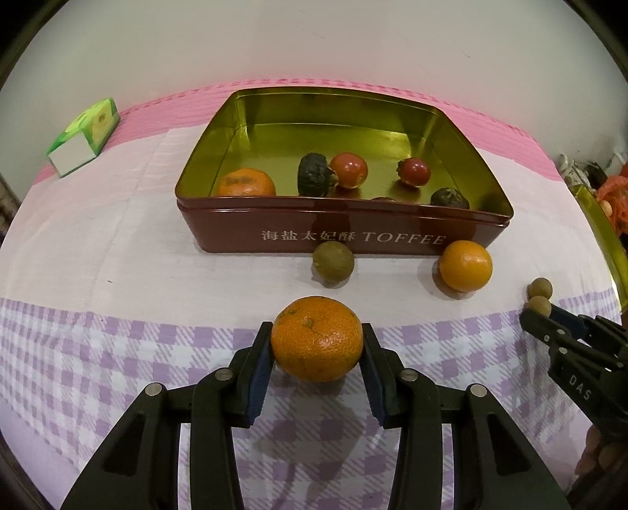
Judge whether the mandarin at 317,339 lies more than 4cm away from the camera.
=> Yes
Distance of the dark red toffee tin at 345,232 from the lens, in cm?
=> Close to 14.1cm.
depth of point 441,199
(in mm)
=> I'd say 173mm.
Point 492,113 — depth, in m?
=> Somewhere near 0.336m.
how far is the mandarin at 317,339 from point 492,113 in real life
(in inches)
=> Close to 22.9in.
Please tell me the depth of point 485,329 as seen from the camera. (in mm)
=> Maybe 139mm.
